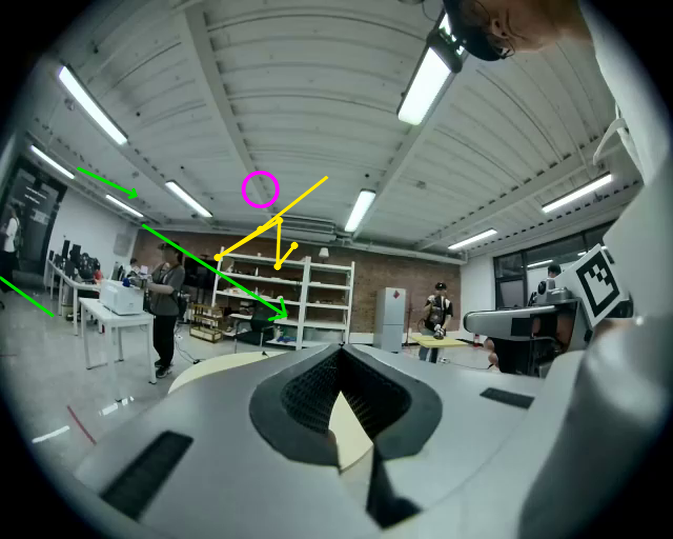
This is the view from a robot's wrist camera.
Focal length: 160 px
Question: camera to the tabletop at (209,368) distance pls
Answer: 0.61 m, roughly.

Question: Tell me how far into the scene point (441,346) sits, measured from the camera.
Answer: Maybe 1.51 m.

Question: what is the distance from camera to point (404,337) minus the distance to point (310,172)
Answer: Point (404,337) sits 1.75 m further back.

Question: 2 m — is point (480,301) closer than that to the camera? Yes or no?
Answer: no

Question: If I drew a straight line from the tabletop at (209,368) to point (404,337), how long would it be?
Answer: It's about 4.16 m.

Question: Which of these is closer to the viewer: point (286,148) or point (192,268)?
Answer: Going with point (286,148).

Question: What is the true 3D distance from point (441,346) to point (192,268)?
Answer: The distance is about 5.03 m.

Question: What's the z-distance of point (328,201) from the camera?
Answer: Roughly 2.71 m from the viewpoint.

